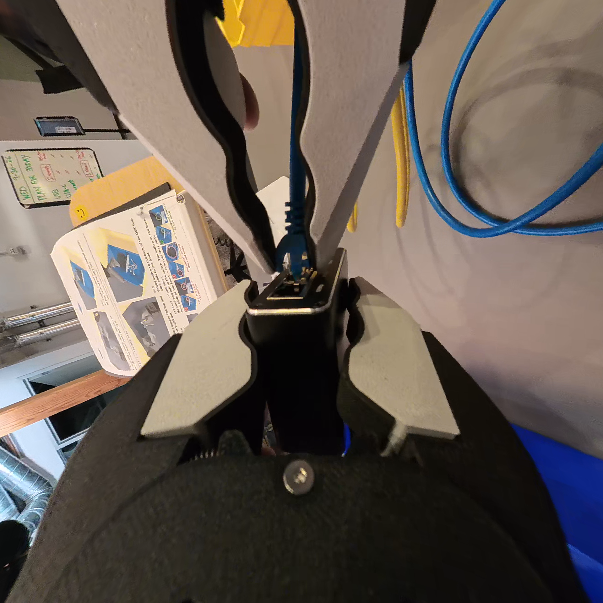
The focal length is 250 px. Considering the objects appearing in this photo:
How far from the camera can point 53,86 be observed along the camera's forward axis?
7.239 feet

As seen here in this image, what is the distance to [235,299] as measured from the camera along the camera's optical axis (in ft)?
0.354

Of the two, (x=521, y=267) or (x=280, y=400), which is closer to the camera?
(x=280, y=400)

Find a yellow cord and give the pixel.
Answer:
(401, 163)

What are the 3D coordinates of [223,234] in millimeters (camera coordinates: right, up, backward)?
(-892, 763, -2893)

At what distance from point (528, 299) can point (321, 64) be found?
0.259 metres

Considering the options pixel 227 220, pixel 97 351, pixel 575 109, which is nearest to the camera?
pixel 227 220

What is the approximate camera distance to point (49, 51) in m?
1.880

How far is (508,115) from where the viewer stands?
0.626 ft

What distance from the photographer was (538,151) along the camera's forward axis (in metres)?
0.185

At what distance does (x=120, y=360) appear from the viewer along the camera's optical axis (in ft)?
1.639

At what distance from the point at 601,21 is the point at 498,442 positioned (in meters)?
0.250

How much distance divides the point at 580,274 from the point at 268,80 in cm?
46.1

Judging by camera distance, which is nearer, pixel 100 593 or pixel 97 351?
pixel 100 593

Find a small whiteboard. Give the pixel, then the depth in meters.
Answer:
[52,176], 1.126 meters

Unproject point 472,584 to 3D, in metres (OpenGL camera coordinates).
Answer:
(0.025, -0.042, -0.037)

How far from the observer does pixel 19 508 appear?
2.589 m

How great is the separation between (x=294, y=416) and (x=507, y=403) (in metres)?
0.281

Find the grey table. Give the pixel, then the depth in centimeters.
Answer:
[489, 293], 24.2 centimeters

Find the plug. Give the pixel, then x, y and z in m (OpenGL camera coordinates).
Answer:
(295,241), at (-0.002, 0.022, -0.095)

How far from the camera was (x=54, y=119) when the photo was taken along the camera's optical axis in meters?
2.299

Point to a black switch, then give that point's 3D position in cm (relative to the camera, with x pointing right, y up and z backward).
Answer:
(293, 342), at (-0.2, -1.3, -8.1)
